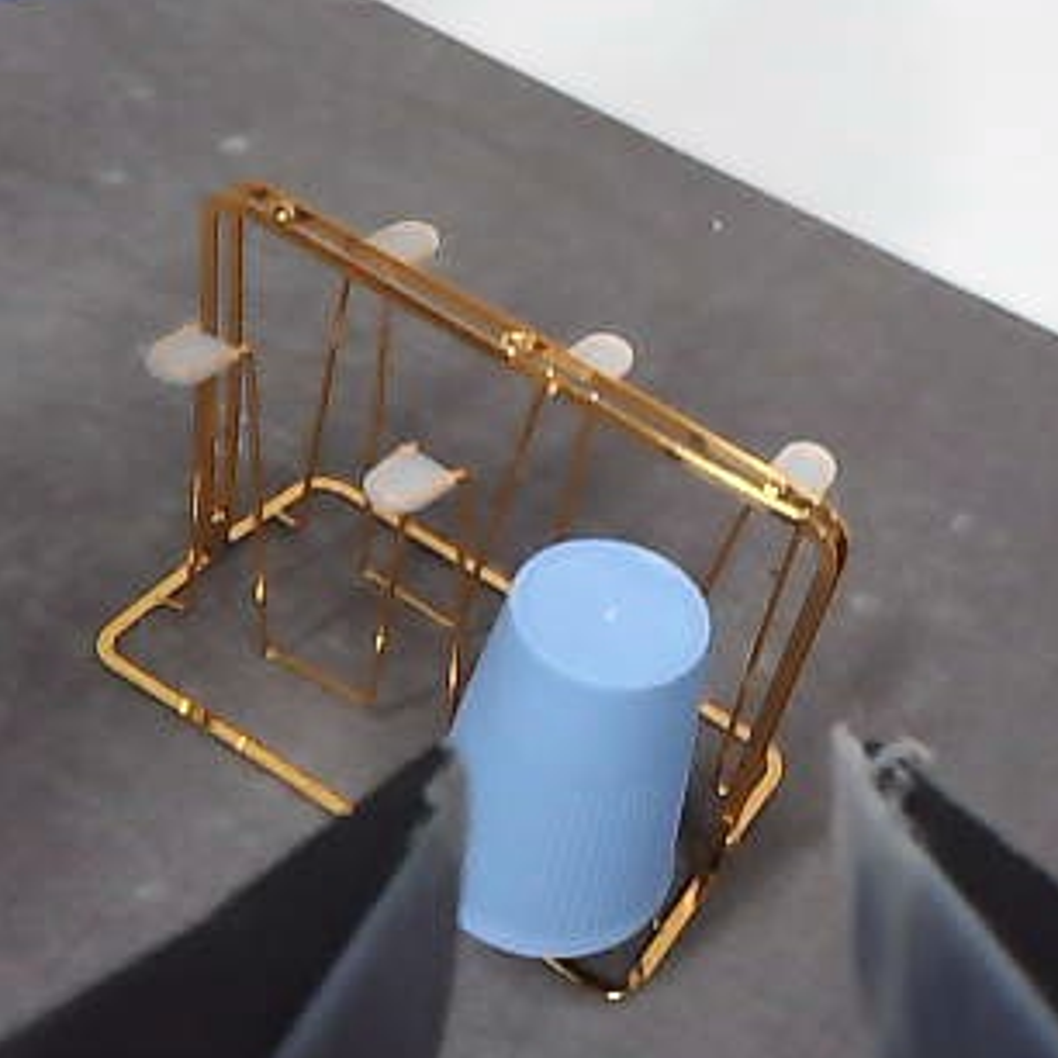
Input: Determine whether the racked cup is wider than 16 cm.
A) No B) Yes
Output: A) No
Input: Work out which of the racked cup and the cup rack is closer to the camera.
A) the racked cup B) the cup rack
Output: A) the racked cup
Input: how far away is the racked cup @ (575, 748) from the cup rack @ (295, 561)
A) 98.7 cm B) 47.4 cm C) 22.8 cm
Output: C) 22.8 cm
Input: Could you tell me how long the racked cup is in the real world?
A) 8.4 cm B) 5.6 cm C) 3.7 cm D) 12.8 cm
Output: D) 12.8 cm
